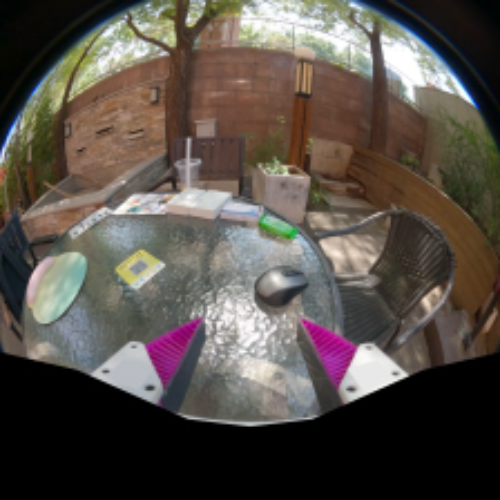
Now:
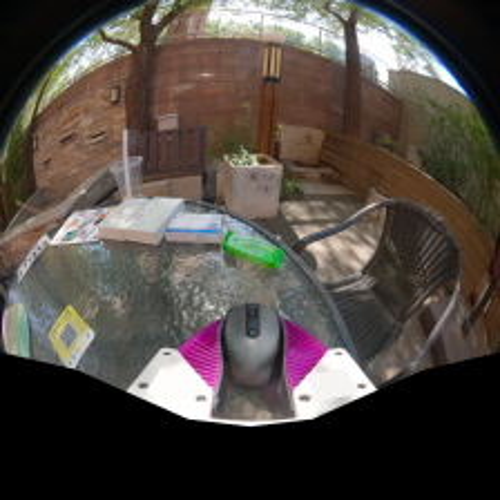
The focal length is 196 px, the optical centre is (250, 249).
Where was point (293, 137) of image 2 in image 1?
[323, 150]
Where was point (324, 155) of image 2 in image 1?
[352, 170]
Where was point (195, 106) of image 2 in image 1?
[231, 113]
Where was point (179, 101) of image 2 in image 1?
[217, 108]
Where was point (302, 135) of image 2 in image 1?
[331, 149]
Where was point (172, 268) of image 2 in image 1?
[225, 233]
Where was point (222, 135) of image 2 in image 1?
[256, 143]
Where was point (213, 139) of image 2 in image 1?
[247, 147]
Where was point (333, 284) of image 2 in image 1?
[342, 279]
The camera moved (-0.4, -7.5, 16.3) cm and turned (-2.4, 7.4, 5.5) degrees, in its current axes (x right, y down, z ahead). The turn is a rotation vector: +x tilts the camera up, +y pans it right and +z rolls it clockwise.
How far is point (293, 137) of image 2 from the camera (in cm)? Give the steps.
Match in image 1: (323, 150)
Lens distortion: too large to triangulate
Depth by eye ≈ 282.0 cm
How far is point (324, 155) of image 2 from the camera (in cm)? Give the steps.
Match in image 1: (352, 170)
Lens distortion: too large to triangulate
Depth by eye ≈ 299.5 cm
